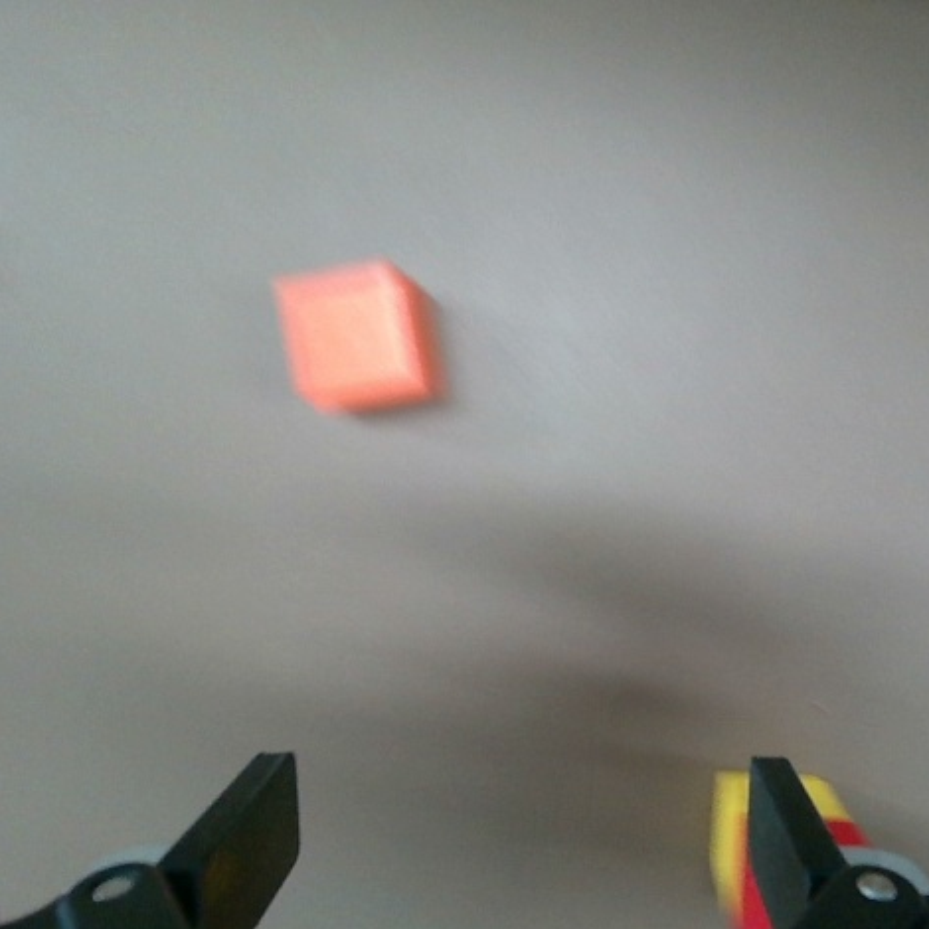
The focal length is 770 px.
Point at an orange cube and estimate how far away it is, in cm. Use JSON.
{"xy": [358, 317], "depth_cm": 31.4}
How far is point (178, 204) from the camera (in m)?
0.36
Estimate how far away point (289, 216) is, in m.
0.36
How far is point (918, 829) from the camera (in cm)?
37.6
